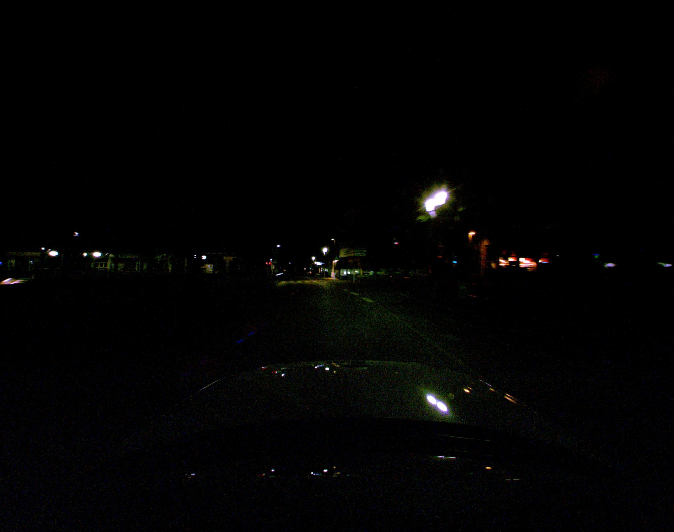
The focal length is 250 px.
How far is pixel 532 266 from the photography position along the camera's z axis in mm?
37509

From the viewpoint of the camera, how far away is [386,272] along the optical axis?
3392cm

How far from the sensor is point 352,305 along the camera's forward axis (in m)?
9.65

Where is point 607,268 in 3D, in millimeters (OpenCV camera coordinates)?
(10262, 158, 9738)

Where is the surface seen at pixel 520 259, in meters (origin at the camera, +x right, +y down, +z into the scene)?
(25.41, -0.77, 35.81)

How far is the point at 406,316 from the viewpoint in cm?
741

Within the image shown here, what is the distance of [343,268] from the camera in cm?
3903

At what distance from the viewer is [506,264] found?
3651 centimetres

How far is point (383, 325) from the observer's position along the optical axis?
634 cm

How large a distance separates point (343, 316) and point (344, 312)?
27.5 inches

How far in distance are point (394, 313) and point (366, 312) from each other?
0.88 metres

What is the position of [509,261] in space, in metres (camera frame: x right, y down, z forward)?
(23.61, -0.47, 35.51)

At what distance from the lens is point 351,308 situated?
29.8 feet

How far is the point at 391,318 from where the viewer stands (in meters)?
7.17
